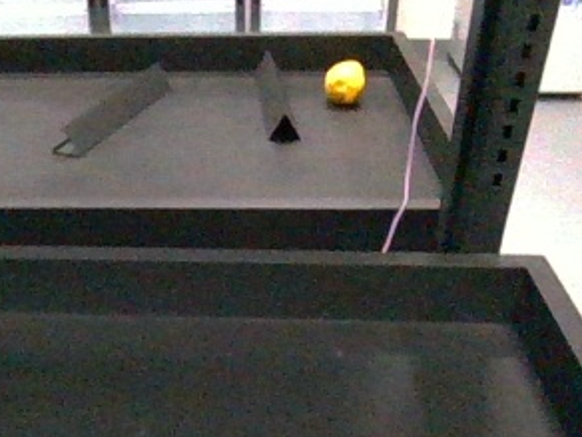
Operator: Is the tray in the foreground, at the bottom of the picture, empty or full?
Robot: Empty, as far as is visible
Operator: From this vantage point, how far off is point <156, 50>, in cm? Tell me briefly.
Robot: Depth: 152.7 cm.
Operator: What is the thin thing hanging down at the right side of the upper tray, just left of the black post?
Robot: A pale purple string or cord
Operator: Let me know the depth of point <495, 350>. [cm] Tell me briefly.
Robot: The camera is 80.6 cm from point <495, 350>.
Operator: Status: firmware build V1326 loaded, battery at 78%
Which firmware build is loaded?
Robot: V1326
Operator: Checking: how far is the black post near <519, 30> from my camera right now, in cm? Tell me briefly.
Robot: That's 73.5 cm.
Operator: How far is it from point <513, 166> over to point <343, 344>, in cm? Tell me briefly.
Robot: I'd say 23.5 cm.
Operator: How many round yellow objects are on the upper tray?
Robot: There is one round yellow object on the upper tray.
